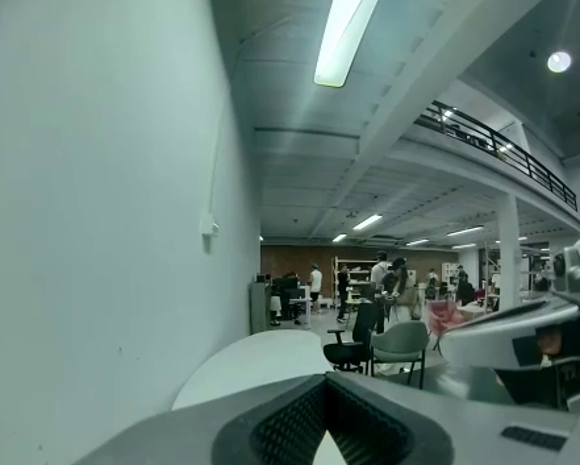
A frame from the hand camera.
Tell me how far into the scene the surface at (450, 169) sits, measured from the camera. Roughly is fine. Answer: 2.03 meters.
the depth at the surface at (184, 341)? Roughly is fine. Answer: 0.61 meters.
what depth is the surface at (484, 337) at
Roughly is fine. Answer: 0.07 meters.
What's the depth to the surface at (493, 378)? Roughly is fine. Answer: 1.05 meters.
